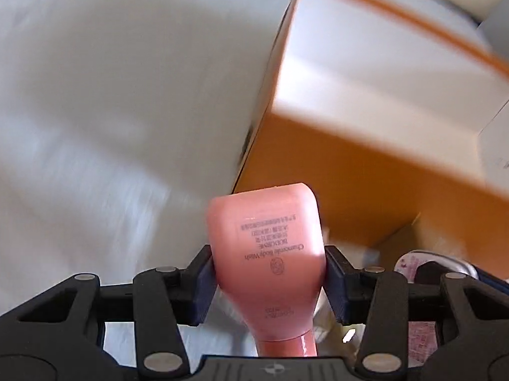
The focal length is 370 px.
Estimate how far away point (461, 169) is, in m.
0.401
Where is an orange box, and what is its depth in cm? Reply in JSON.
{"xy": [397, 119], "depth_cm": 41.3}
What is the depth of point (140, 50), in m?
0.354
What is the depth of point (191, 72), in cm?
35.5
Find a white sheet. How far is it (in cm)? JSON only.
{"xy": [71, 54], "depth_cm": 32.3}
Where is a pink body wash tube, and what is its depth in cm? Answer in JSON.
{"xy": [265, 236], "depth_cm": 12.5}
